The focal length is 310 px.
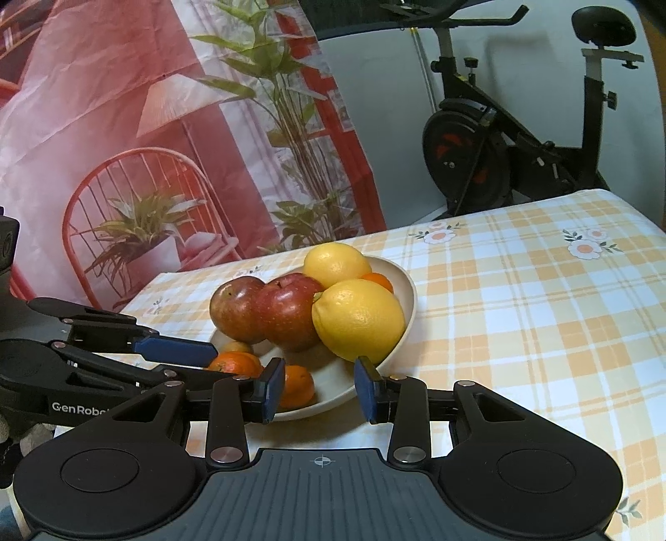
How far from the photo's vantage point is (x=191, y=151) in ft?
2.194

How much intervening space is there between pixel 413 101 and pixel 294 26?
782 mm

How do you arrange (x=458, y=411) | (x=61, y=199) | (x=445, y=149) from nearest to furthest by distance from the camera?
1. (x=458, y=411)
2. (x=61, y=199)
3. (x=445, y=149)

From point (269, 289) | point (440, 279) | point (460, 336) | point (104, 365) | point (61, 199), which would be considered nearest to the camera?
point (104, 365)

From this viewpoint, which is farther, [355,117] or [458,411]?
[355,117]

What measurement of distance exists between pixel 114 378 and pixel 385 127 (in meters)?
1.435

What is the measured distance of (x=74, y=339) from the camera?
0.147 m

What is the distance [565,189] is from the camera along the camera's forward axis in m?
0.712

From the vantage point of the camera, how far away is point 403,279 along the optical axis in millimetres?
252

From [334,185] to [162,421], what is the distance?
92.5 cm

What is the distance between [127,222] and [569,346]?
0.810 m

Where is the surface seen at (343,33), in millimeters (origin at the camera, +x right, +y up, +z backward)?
(115, 1229, -1095)

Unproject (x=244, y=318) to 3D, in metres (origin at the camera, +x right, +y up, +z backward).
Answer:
(-0.064, -0.024, -0.263)

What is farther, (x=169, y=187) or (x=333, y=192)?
(x=333, y=192)

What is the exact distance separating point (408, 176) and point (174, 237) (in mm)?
1122

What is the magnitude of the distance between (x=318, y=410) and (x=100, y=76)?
0.840 meters

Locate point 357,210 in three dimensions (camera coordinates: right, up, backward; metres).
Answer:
(0.123, 0.264, -0.986)

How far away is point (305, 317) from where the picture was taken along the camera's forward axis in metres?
0.221

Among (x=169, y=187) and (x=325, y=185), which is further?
(x=325, y=185)

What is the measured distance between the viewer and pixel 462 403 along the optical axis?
2.97 inches

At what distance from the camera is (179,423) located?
7.5cm

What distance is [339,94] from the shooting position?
32.92 inches

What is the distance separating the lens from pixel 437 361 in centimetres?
20.1
